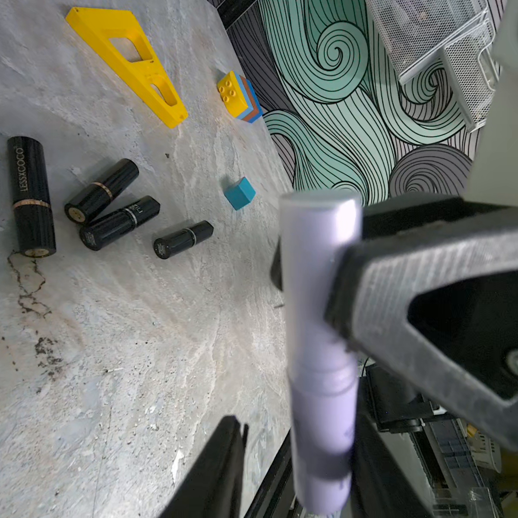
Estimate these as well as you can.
**Question:** Where does the lavender tube sit laterally compared with the fingertips? Report lengths in millimeters.
**Answer:** 8 millimeters to the right

**Question:** Where does the light blue block located at (240, 193) sit laterally compared with the fingertips? Report lengths in millimeters.
**Answer:** 77 millimeters to the left

**Question:** How far should I advance the hand so its fingertips are level with the light blue block located at (240, 193)? Report lengths in millimeters.
**Answer:** 357 millimeters

